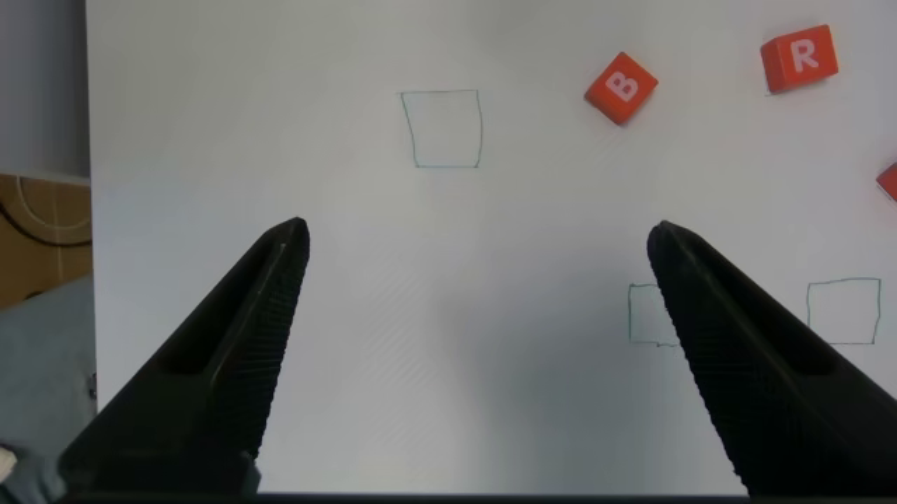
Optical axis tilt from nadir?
approximately 3 degrees
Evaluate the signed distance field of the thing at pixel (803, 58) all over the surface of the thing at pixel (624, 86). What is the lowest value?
approximately 68 millimetres
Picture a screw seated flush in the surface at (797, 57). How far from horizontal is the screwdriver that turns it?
approximately 86 degrees
